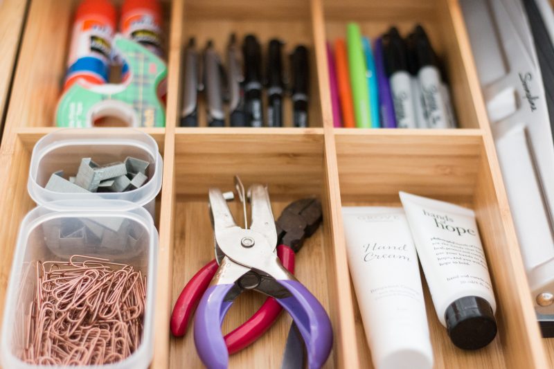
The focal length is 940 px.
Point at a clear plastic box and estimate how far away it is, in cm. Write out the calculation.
Location: (100, 153)
Endpoints: (31, 161), (161, 163)
Apparent size = sqrt((161 - 31)**2 + (163 - 161)**2) = 130 px
True size ~ 9.2 cm
Distance = focal length * true size / apparent size = 940 * 9.2 / 130 = 66.5 cm
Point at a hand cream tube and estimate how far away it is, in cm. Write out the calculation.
Location: (453, 269)
Endpoints: (429, 199), (481, 347)
Apparent size = sqrt((481 - 429)**2 + (347 - 199)**2) = 157 px
True size ~ 10.6 cm
Distance = focal length * true size / apparent size = 940 * 10.6 / 157 = 63.5 cm
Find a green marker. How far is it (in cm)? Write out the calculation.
Location: (357, 75)
Endpoints: (352, 23), (364, 127)
Apparent size = sqrt((364 - 352)**2 + (127 - 23)**2) = 105 px
True size ~ 8.3 cm
Distance = focal length * true size / apparent size = 940 * 8.3 / 105 = 74.3 cm
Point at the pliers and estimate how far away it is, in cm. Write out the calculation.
Location: (270, 310)
Endpoints: (181, 335), (320, 202)
Apparent size = sqrt((320 - 181)**2 + (335 - 202)**2) = 192 px
True size ~ 13.0 cm
Distance = focal length * true size / apparent size = 940 * 13.0 / 192 = 63.6 cm
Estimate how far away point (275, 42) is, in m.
0.777
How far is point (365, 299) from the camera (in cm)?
63.1
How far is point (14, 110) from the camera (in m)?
0.671
